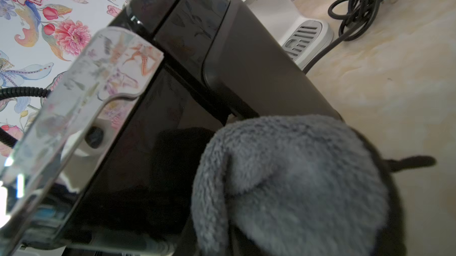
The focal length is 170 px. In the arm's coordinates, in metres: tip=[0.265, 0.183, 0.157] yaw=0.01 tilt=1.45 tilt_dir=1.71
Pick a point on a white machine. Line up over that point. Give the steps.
White machine: at (302, 34)
Where the gripper would land: (216, 204)
Gap right in the picture ≈ 0.116 m
Gap up in the picture ≈ 0.286 m
Picture right, in the arm's axes = (cos(yaw), sin(yaw)) = (cos(0.01), sin(0.01)) = (1.000, 0.010)
Picture up, in the arm's axes = (-sin(yaw), cos(yaw)) = (-0.010, 1.000)
Move = gap right × picture right + gap up × picture up = 0.116 × (1.000, 0.010) + 0.286 × (-0.010, 1.000) = (0.113, 0.287) m
New position = tip + move = (0.265, 0.183) + (0.113, 0.287) = (0.378, 0.470) m
Distance to move = √(0.113² + 0.287²) = 0.308 m
Already lined up (within 0.02 m)? 0.308 ≥ 0.02, so no
